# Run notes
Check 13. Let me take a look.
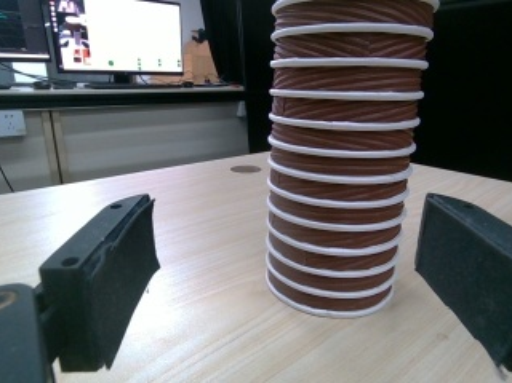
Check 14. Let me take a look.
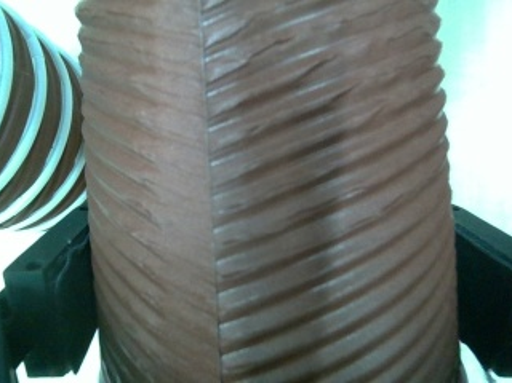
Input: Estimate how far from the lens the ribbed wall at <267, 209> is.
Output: Approx. 5.0 cm
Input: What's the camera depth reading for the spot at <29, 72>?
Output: Approx. 10.7 cm
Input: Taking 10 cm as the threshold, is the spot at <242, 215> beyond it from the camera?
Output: No
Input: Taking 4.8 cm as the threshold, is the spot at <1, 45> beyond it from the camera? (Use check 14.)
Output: Yes
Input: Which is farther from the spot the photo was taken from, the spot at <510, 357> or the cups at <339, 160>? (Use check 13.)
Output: The cups at <339, 160>
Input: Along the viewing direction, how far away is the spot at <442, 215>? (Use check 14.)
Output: Approx. 6.4 cm
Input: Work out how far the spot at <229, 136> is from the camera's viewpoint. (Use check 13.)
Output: Approx. 172.3 cm
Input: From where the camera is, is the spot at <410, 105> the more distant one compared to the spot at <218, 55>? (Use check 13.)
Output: No
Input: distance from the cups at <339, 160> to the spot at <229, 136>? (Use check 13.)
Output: Approx. 157.4 cm
